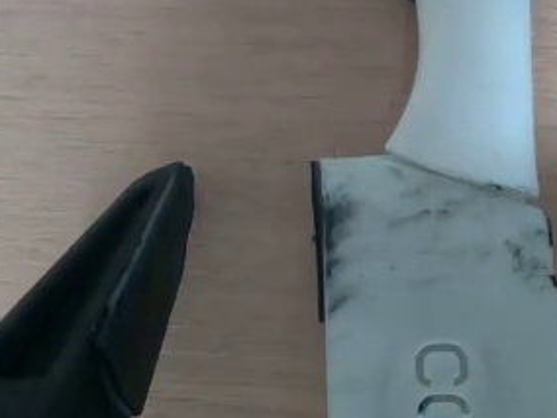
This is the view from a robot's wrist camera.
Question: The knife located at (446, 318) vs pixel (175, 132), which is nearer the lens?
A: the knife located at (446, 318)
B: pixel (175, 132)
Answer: A

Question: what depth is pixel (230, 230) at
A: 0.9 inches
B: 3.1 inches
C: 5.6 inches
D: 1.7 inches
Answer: C

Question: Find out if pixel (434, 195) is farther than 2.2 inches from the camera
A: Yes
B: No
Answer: A

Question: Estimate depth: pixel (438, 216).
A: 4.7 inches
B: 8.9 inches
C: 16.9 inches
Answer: A

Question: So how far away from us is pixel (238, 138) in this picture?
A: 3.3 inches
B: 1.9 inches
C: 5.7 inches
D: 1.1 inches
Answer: C

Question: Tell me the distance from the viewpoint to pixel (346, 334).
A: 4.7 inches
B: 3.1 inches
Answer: A

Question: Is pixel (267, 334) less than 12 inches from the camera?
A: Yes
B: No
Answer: A

